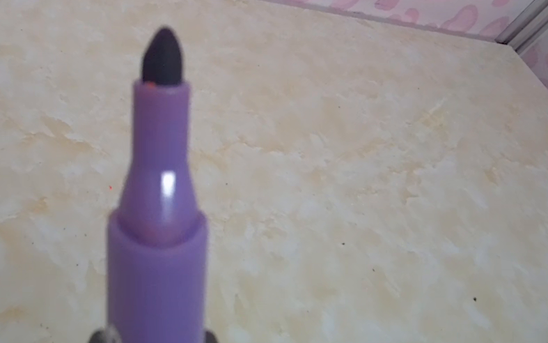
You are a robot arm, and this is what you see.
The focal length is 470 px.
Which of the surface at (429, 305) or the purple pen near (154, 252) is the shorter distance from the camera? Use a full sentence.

Between the surface at (429, 305) and the purple pen near (154, 252), the one closer to the camera is the purple pen near (154, 252).

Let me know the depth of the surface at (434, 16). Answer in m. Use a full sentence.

The camera is separated from the surface at (434, 16) by 0.813 metres.

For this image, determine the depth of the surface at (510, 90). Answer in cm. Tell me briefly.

The surface at (510, 90) is at a depth of 77.0 centimetres.

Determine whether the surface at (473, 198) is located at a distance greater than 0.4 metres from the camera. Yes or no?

Yes

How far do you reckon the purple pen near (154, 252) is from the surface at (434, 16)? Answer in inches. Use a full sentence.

The distance from the purple pen near (154, 252) to the surface at (434, 16) is 32.7 inches.

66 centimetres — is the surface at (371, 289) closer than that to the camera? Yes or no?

Yes

